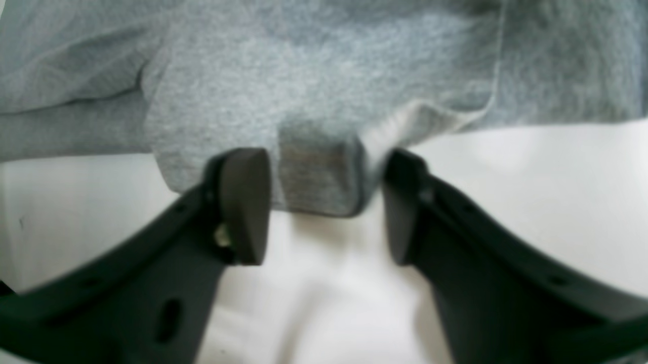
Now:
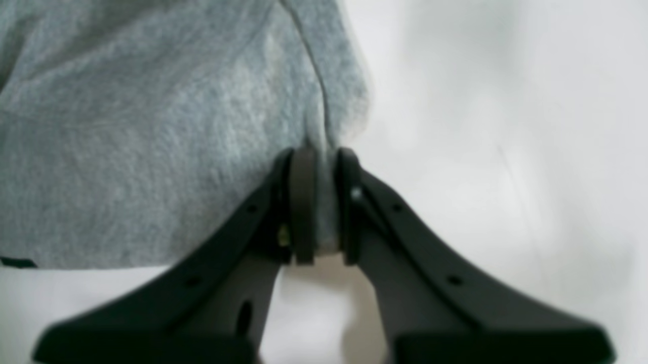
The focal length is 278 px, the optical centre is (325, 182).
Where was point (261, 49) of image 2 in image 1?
out of view
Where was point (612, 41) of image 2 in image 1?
out of view
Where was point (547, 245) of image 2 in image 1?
out of view
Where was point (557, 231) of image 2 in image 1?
out of view
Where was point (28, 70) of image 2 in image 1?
out of view
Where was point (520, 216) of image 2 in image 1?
out of view
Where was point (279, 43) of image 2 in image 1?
out of view
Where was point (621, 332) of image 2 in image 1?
out of view
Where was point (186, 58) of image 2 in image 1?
out of view
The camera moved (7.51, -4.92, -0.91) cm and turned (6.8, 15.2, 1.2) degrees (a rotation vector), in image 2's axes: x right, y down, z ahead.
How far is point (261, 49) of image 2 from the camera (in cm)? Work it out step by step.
Same point in image 1: out of view, so can't triangulate
Depth by eye ≈ 11.1 cm
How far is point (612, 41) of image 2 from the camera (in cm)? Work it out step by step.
Same point in image 1: out of view, so can't triangulate
Depth by eye ≈ 9.7 cm
